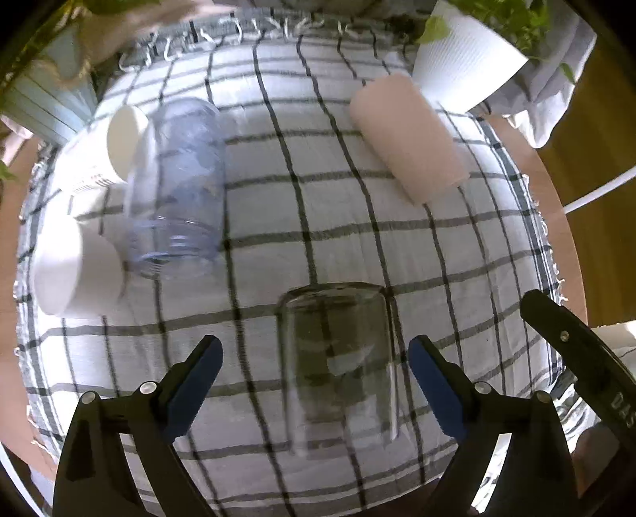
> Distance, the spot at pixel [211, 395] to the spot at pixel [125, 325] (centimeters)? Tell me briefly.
Looks like 8.7 centimetres.
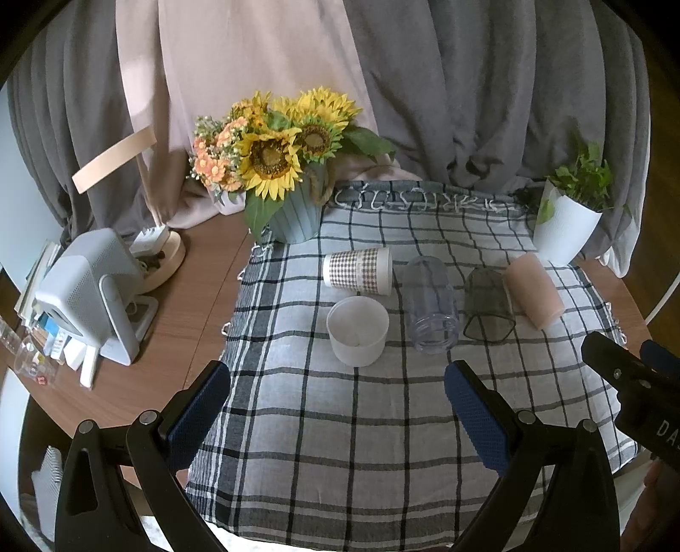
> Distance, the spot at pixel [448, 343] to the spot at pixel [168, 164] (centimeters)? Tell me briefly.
Looks like 68.9 centimetres.
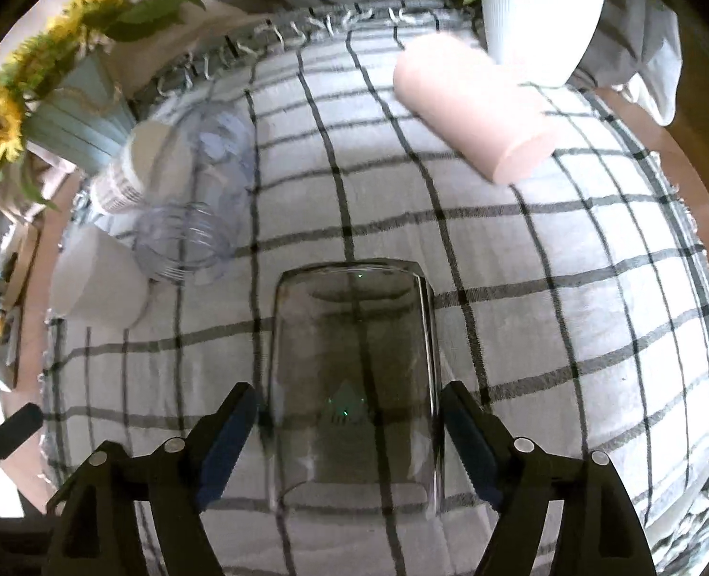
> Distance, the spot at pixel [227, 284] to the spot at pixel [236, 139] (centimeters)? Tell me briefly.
Looks like 9.2 centimetres.
